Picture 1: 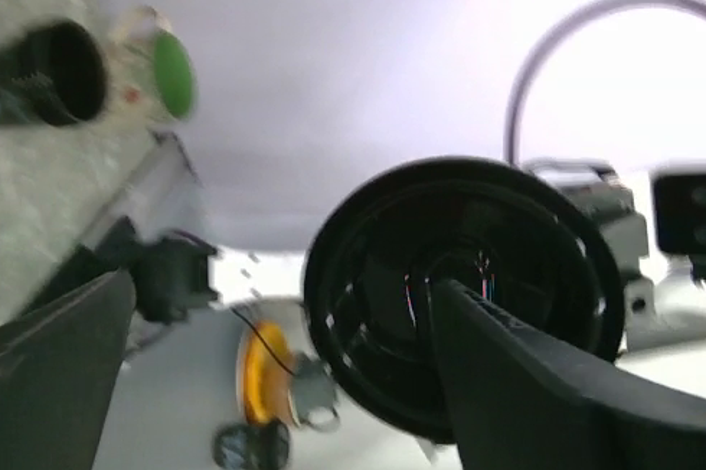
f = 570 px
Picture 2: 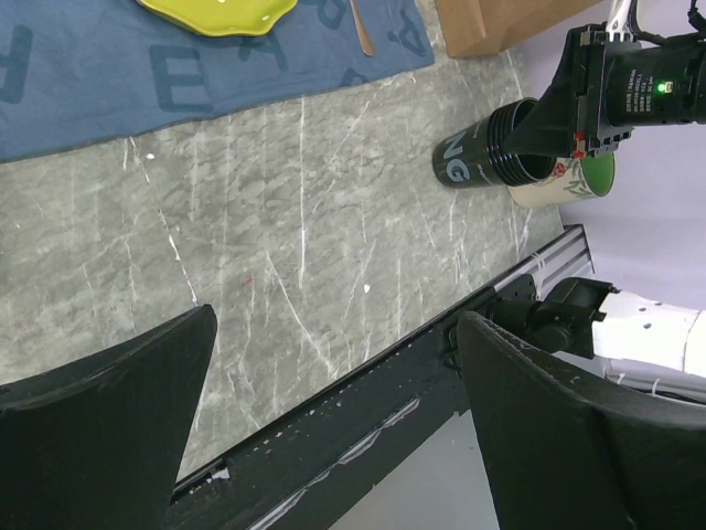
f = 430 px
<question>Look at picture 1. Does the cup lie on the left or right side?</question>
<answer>Left</answer>
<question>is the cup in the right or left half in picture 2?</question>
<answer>Right</answer>
